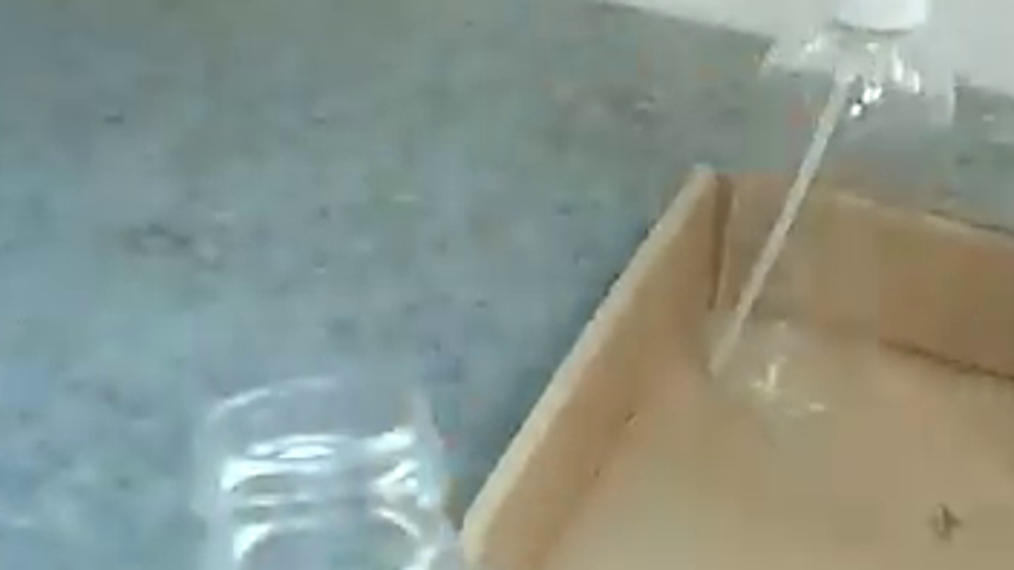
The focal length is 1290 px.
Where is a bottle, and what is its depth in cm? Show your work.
Location: (854, 99)
Opposite edges: (755, 83), (950, 125)
Size in the image = sqrt((950 - 755)^2 + (125 - 83)^2) = 199 px
True size ≈ 4.0 cm
Depth = focal length * true size / size in the image = 1290 * 4.0 / 199 = 25.9 cm
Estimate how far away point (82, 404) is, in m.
0.336
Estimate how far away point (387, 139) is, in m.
0.421
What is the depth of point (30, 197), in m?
0.405
